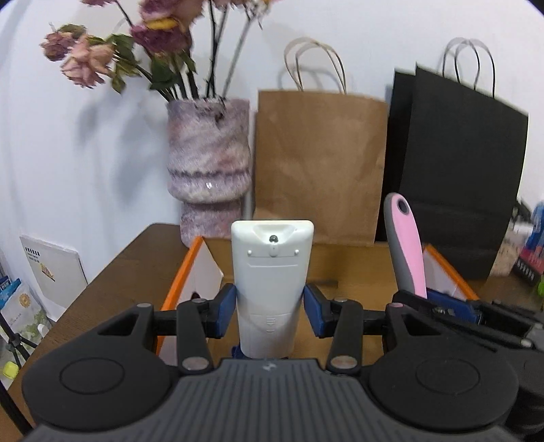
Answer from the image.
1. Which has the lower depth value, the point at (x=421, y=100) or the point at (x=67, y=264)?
the point at (x=421, y=100)
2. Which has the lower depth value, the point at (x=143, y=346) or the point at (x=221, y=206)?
the point at (x=143, y=346)
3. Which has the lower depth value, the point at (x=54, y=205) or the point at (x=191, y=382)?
the point at (x=191, y=382)
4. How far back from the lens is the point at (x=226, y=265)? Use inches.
~13.4 inches
